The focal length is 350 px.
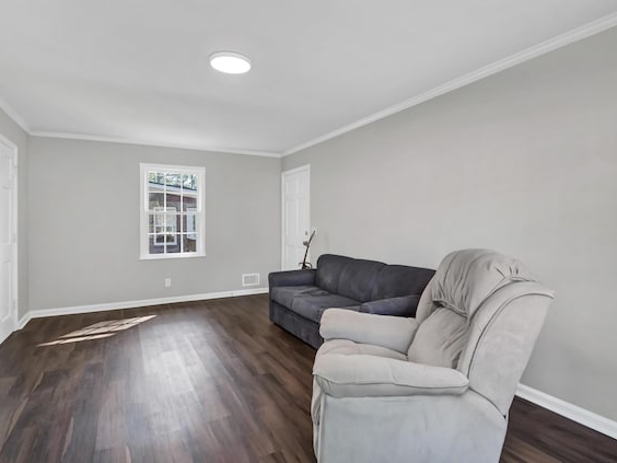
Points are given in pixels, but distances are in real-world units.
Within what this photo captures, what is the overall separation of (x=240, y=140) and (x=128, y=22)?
3088mm

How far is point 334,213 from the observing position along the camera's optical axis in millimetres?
4794

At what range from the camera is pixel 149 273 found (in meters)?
5.30

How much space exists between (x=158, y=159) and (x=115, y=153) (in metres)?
0.56

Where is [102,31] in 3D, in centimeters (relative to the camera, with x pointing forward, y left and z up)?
(219, 128, 125)

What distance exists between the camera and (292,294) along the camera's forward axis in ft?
12.6

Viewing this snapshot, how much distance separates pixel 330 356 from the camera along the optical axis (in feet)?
4.98

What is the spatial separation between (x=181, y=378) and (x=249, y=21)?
266 cm

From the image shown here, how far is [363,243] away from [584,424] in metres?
2.55

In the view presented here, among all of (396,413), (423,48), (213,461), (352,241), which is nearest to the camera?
(396,413)

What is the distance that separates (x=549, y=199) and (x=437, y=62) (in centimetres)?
129

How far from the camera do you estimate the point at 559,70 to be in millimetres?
2331

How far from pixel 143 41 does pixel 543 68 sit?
272 cm

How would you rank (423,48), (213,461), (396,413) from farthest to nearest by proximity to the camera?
(423,48) → (213,461) → (396,413)

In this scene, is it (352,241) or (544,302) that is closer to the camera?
(544,302)

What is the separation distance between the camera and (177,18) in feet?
6.74

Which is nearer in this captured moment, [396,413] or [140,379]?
[396,413]

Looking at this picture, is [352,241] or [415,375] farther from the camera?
[352,241]

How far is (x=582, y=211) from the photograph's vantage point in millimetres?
2215

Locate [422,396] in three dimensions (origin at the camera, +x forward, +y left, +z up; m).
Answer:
(1.47, -0.48, -0.70)

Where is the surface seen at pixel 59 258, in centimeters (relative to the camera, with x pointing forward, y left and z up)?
(476, 336, -37)

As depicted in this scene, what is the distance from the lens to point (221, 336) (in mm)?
3871

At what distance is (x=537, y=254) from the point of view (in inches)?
96.3
